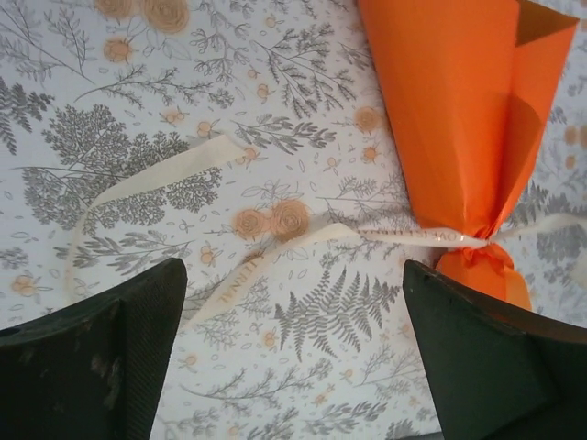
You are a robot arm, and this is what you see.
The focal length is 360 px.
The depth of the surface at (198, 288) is 13.2 in.
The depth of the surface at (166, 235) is 12.7 in.
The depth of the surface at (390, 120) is 16.0 in.
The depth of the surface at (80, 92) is 11.5 in.
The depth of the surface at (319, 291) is 15.1 in.
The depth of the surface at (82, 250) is 11.7 in.
